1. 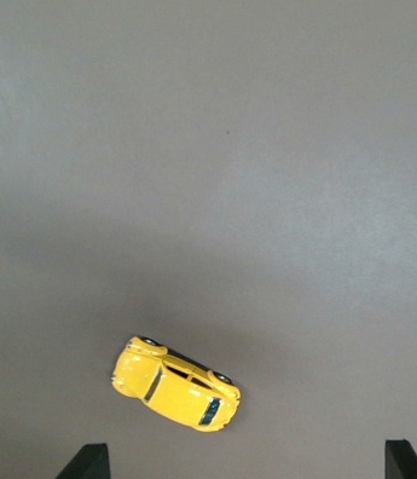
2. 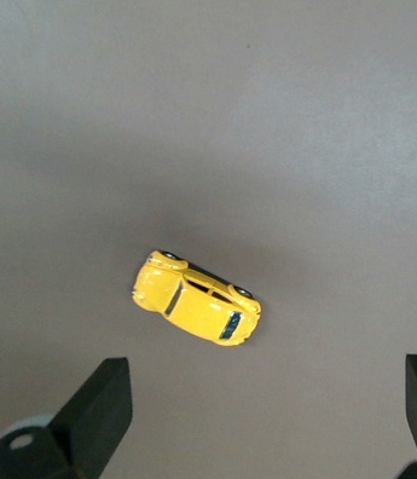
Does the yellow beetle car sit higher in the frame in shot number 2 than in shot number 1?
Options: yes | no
yes
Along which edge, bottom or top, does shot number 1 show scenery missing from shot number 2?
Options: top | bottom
top
